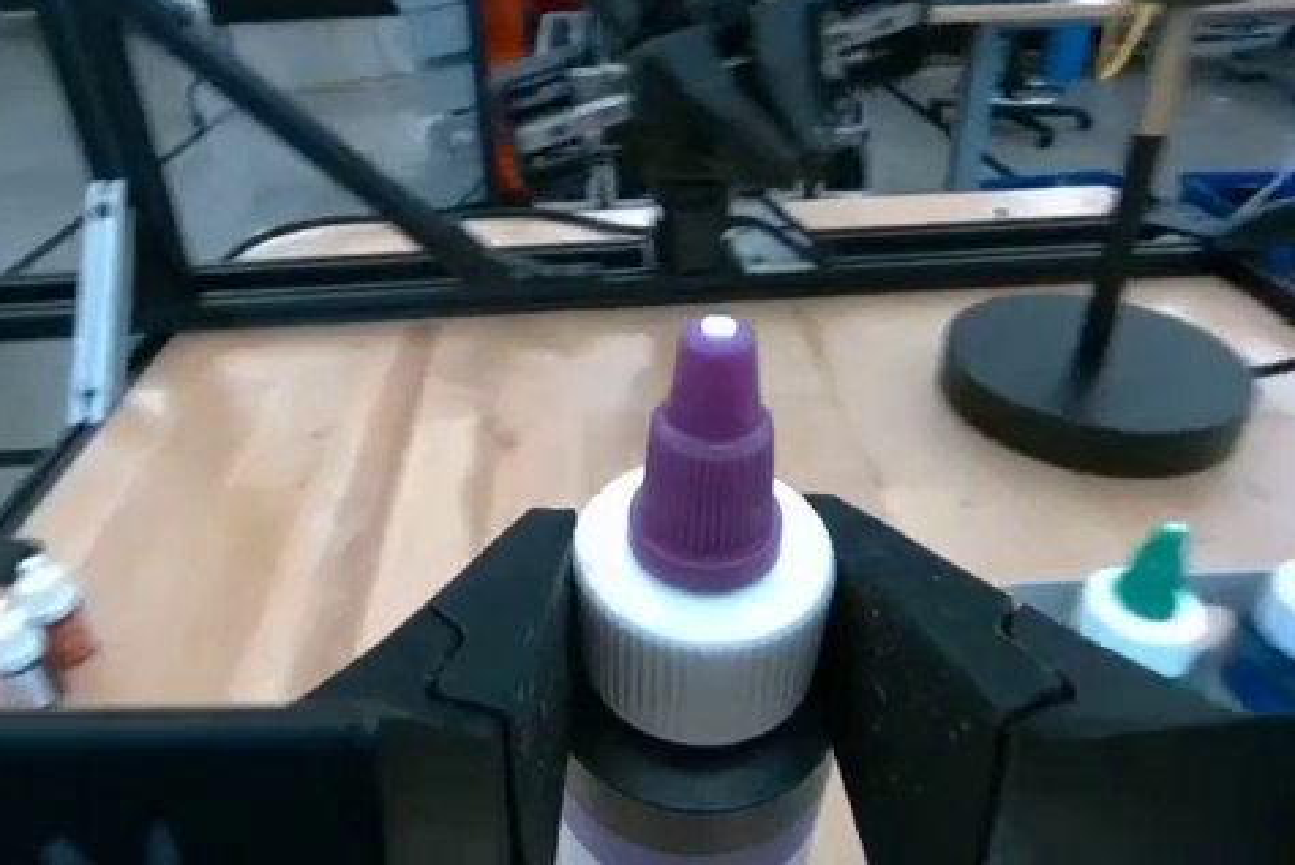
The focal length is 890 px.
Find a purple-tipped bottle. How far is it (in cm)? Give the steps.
Pixel: (704, 519)
Edges: (704, 317), (704, 590)
Span in pixels = 590 − 317 = 273 px
True span ≈ 2.6 cm
Depth = focal length × true span ÷ span in pixels = 890 × 2.6 ÷ 273 = 8.5 cm
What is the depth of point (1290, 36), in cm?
397.1
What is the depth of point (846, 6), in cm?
35.4
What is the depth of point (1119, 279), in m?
0.444
